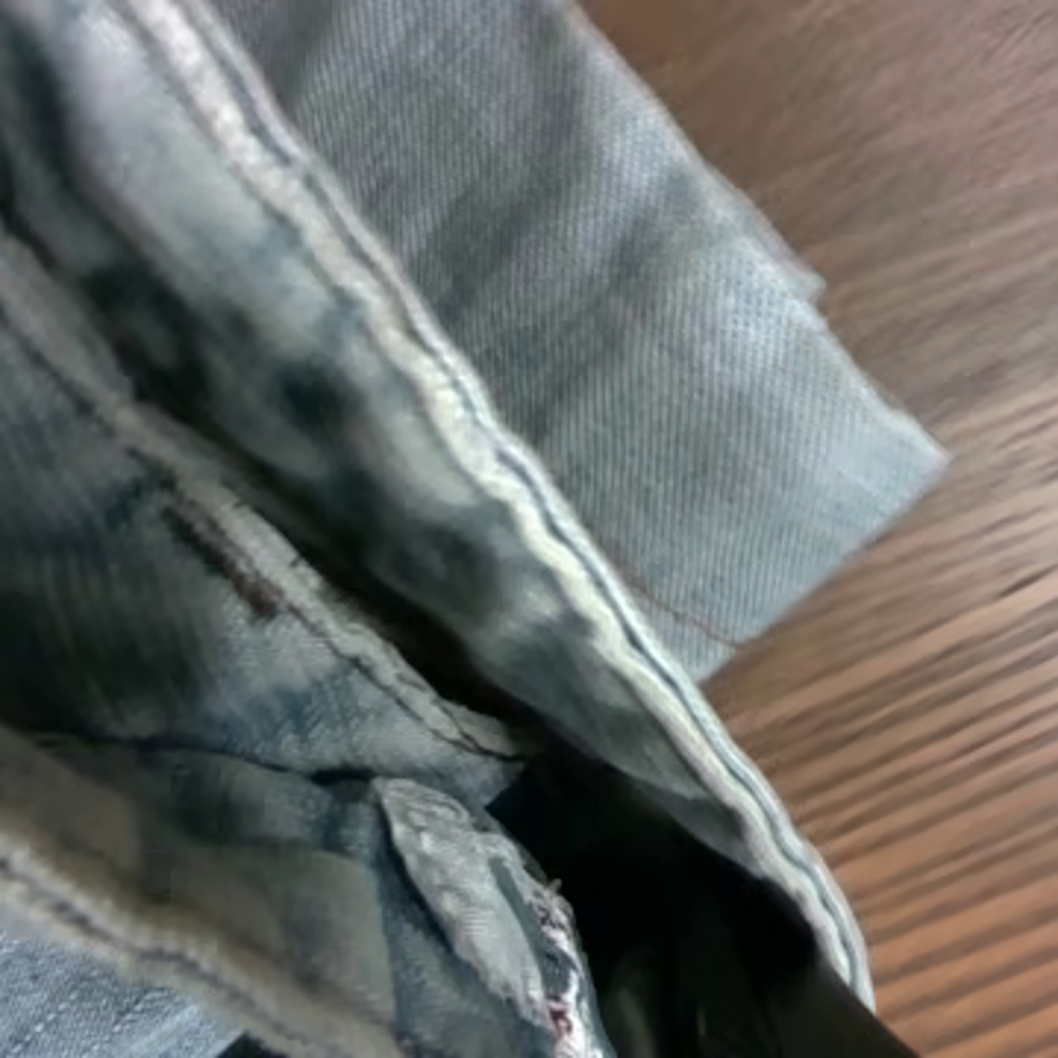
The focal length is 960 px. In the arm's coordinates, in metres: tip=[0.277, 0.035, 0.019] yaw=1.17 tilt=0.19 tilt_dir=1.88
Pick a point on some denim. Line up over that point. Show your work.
Denim: at (86, 451)
Going straight down, the gripper lands at: (567, 802)
Offset right in the image ≈ -0.051 m
Offset up in the image ≈ 0.037 m
Image right, in the arm's axes = (cos(yaw), sin(yaw)) = (cos(1.17), sin(1.17)) = (0.390, 0.921)
Image up, in the arm's axes = (-sin(yaw), cos(yaw)) = (-0.921, 0.390)
Move = offset right * image right + offset up * image up = -0.051 * (0.390, 0.921) + 0.037 * (-0.921, 0.390) = (-0.054, -0.033) m
New position = tip + move = (0.277, 0.035) + (-0.054, -0.033) = (0.223, 0.002) m
Distance to move = sqrt((-0.054)^2 + (-0.033)^2) = 0.063 m
Already lined up (within 0.02 m)? 0.063 >= 0.02, so no
